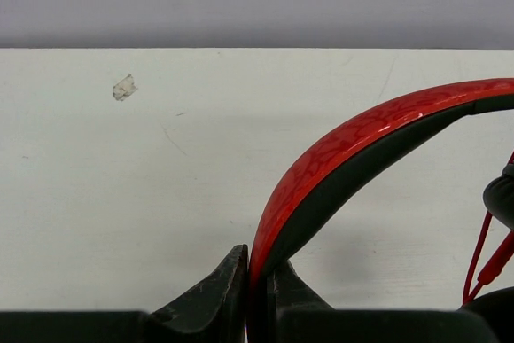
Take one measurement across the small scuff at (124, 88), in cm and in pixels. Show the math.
Physical span ~ 2.9 cm
Endpoints: (113, 97), (134, 81)
Apparent span = sqrt((134 - 113)**2 + (97 - 81)**2) = 26 px
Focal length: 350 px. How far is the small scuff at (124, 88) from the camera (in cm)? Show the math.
Depth = focal length * physical span / apparent span = 350 * 2.9 / 26 = 39.0 cm
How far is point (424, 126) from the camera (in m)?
0.10
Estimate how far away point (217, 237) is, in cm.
34.3
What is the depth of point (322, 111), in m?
0.38
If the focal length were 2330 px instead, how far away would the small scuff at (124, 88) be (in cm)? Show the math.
Depth = focal length * physical span / apparent span = 2330 * 2.9 / 26 = 259.9 cm
